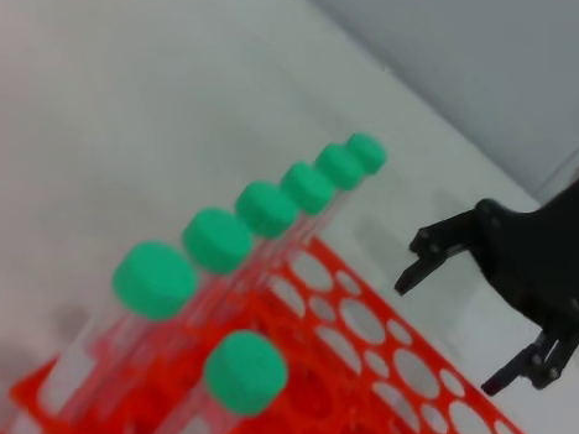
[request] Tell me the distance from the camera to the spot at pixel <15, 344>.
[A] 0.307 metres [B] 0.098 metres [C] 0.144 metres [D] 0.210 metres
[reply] A
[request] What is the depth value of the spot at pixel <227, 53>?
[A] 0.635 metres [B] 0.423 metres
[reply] A
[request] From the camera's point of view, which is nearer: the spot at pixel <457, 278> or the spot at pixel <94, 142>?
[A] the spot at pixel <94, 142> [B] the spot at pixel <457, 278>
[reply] A
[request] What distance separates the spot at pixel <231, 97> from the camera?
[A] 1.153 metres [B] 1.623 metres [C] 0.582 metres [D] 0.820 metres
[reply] C
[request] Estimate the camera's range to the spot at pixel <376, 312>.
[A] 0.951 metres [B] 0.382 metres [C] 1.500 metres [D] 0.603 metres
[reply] B
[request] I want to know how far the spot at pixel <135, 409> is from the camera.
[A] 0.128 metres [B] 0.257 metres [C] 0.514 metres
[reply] B
